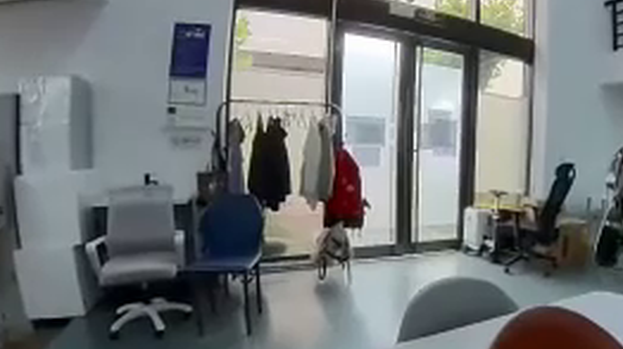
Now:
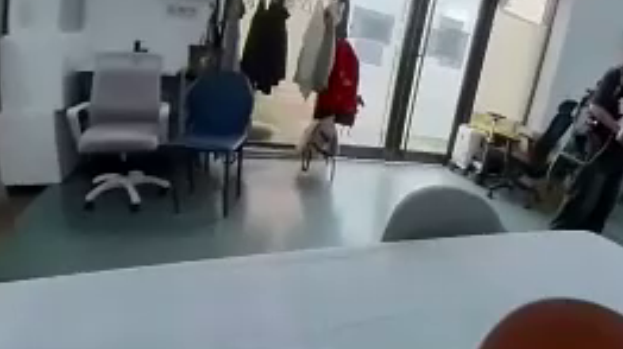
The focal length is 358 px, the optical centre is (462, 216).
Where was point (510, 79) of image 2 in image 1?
[504, 155]
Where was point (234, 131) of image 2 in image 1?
[249, 250]
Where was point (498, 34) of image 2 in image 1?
[484, 116]
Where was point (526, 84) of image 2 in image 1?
[520, 156]
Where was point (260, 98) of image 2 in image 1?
[270, 215]
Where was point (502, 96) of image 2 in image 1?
[500, 172]
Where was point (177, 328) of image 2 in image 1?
out of view
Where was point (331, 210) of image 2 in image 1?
[353, 312]
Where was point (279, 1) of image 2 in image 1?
[275, 121]
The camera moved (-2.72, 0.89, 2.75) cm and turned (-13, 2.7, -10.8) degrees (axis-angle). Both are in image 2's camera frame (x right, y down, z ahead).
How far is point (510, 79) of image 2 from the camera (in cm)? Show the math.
Match in image 1: (504, 155)
Lens distortion: small
Corrected for the turn = (504, 155) rotated by (13, -2.7, 10.8) degrees = (508, 76)
Parallax in y = 76 - 79 = -3 px, too small to triangulate
Estimated depth: about 422.1 cm
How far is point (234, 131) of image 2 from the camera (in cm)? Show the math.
Match in image 1: (249, 250)
Lens distortion: too large to triangulate
Estimated depth: about 207.8 cm
